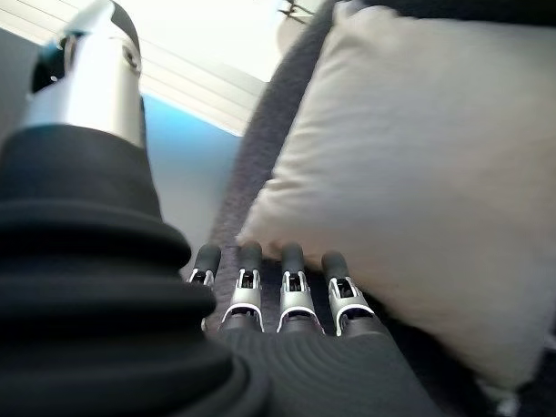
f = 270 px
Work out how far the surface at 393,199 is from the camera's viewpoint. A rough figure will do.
I'd estimate 32 centimetres.
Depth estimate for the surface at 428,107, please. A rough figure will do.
Its depth is about 32 centimetres.
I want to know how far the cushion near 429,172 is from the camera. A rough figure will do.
Somewhere near 31 centimetres.
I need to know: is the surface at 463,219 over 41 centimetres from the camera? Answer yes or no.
no
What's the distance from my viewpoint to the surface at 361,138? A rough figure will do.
34 centimetres.
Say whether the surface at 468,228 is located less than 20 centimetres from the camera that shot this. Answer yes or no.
no
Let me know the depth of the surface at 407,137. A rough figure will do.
The camera is 32 centimetres from the surface at 407,137.
